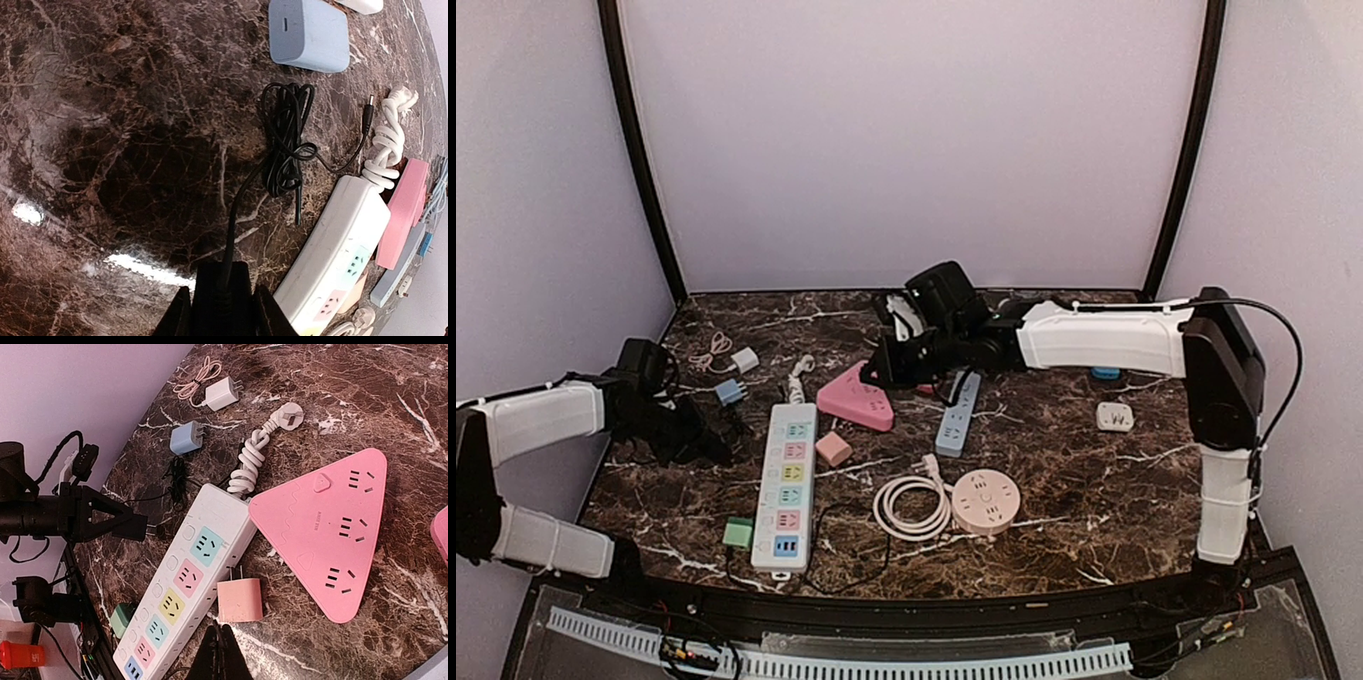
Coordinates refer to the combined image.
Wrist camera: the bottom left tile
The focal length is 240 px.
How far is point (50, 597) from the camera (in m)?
0.360
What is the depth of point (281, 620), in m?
0.213
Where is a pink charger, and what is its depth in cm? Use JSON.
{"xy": [240, 600], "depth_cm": 21.7}
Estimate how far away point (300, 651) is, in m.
0.193
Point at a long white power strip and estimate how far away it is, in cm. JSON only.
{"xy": [183, 589], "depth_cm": 25.5}
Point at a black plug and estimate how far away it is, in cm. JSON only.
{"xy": [133, 527], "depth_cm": 32.1}
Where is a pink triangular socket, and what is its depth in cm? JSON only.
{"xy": [329, 526], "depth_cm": 17.9}
